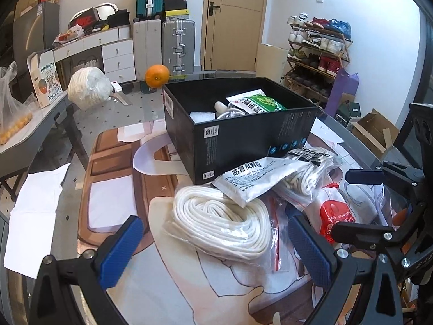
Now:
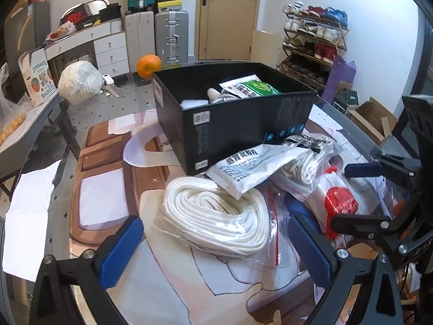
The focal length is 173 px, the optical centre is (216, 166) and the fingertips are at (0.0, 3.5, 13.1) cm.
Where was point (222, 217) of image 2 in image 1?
[228, 224]
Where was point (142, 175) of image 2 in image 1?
[151, 183]
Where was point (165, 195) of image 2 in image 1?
[174, 202]
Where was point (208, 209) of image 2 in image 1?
[215, 217]
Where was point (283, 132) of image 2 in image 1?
[286, 145]
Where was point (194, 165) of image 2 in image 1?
[202, 175]
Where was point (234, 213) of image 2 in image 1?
[238, 220]
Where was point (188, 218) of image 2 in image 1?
[196, 224]
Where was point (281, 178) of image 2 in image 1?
[283, 189]
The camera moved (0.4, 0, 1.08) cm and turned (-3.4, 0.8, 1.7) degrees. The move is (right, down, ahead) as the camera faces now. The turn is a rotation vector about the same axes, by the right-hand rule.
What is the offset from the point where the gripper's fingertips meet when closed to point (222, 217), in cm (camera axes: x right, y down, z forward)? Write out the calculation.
In image 1: (228, 224)
Lens distortion: small
Without the rotation = (228, 224) rotated by (3.4, -0.8, -1.7) degrees = (227, 212)
Parallax in x = 227 - 222 = 5 px, too small to triangulate
Depth by eye ≈ 12.2 cm
Right of the camera = (x - centre x) * depth / focal length = (222 - 216) * 12.2 / 173 = 0.4 cm
Down from the camera = (y - centre y) * depth / focal length = (217 - 166) * 12.2 / 173 = 3.6 cm
From the fingertips = (right, down, depth) - fingertips = (0.4, 3.6, 12.2) - (0.0, 3.5, 13.1) = (0.4, 0.1, -0.9) cm
Between the fingers? yes
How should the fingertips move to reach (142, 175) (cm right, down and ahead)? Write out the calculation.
In image 1: (151, 183)
Lens distortion: small
Without the rotation = (151, 183) rotated by (3.4, -0.8, -1.7) degrees = (149, 175)
Parallax in x = 149 - 142 = 7 px, too small to triangulate
Depth by eye ≈ 16.7 cm
Right of the camera ≈ -7.6 cm
Down from the camera ≈ 1.0 cm
From the fingertips = (right, down, depth) - fingertips = (-7.6, 1.0, 16.7) - (0.0, 3.5, 13.1) = (-7.6, -2.5, 3.6) cm
Between the fingers? no
